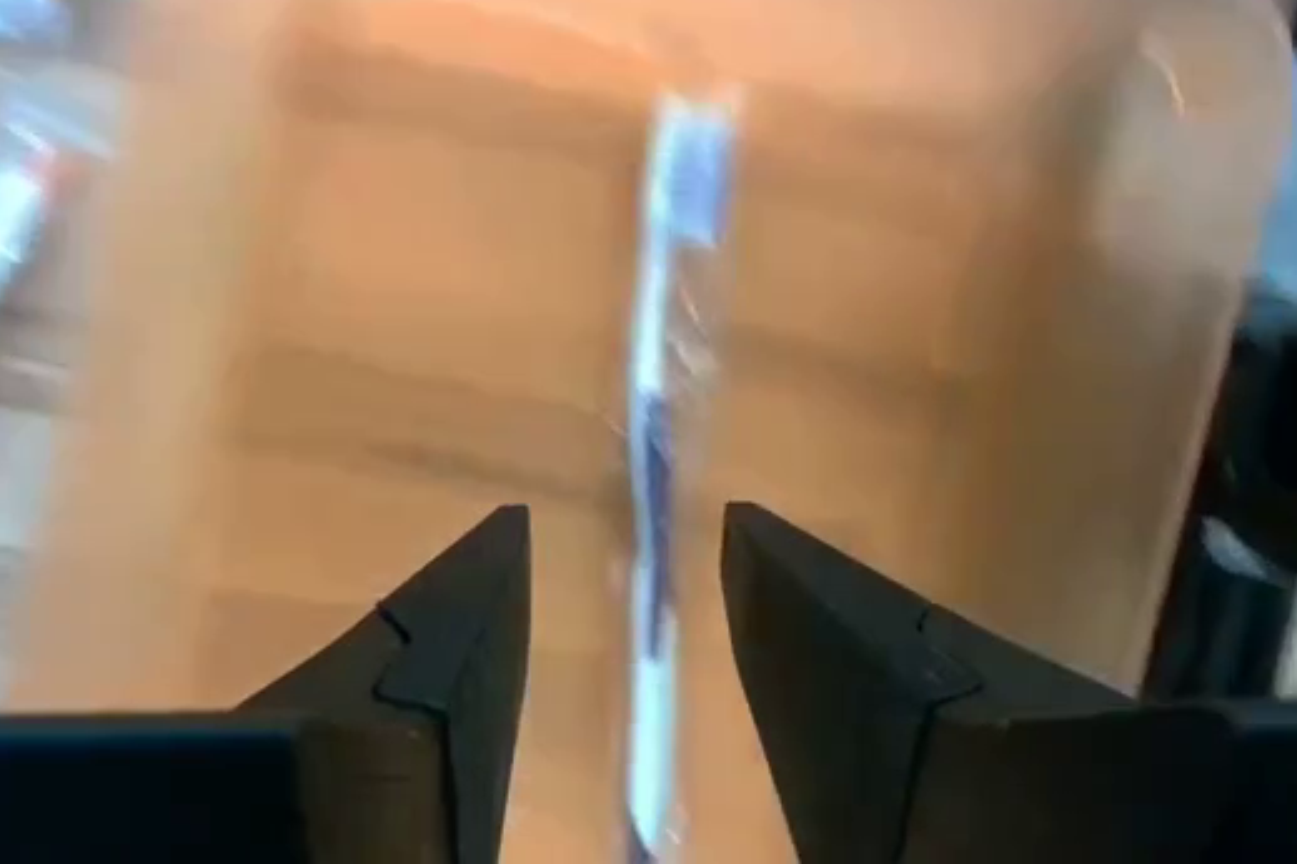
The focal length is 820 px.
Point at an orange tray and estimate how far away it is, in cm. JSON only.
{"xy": [396, 289], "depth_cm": 18.6}
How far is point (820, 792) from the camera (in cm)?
7.8
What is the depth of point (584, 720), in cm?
19.6
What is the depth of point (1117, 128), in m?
0.19
